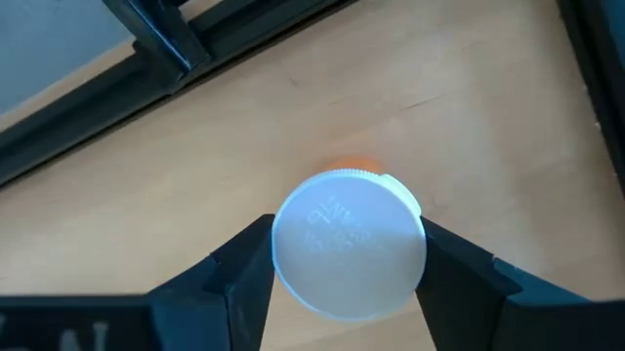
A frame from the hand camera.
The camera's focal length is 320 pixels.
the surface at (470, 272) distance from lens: 7cm
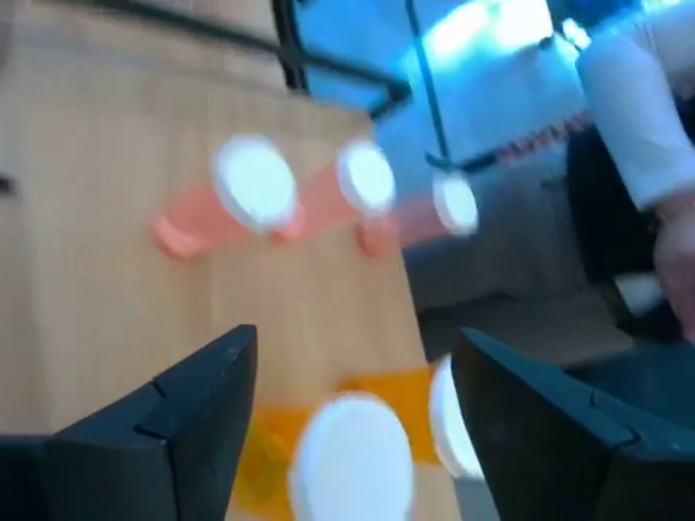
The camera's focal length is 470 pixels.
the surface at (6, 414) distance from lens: 26cm
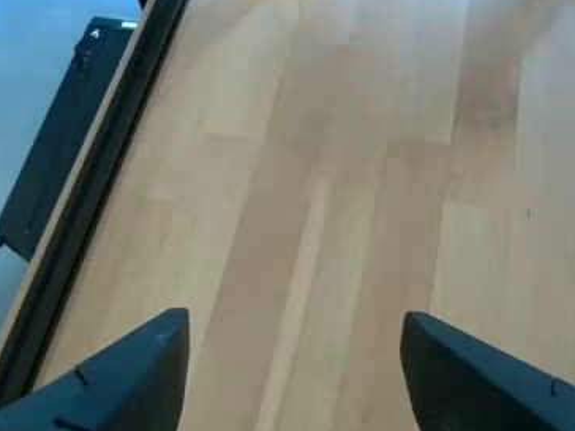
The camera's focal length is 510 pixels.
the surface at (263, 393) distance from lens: 34cm
